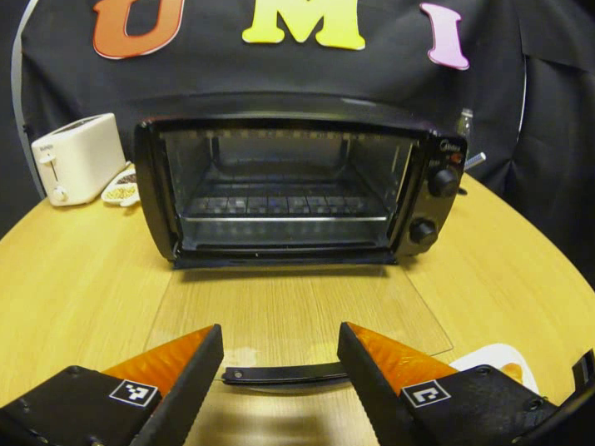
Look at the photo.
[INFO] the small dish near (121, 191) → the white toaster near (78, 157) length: 113 millimeters
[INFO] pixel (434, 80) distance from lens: 599 millimeters
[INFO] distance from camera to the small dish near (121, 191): 396 millimeters
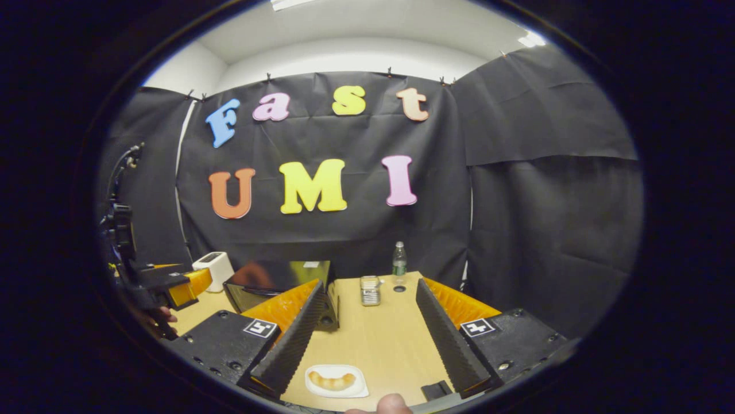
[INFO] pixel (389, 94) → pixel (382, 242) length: 1058 millimeters
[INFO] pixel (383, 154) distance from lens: 973 millimeters
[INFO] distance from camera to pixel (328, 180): 950 millimeters
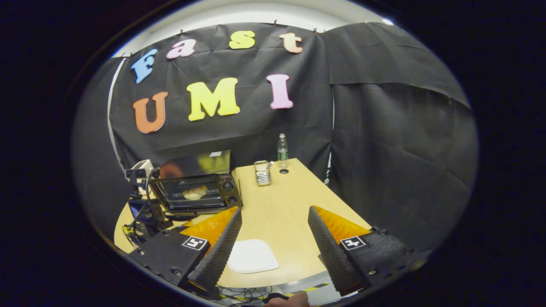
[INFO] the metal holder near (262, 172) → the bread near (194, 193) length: 358 millimeters
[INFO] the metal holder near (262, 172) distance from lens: 691 millimeters
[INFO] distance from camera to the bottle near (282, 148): 808 millimeters
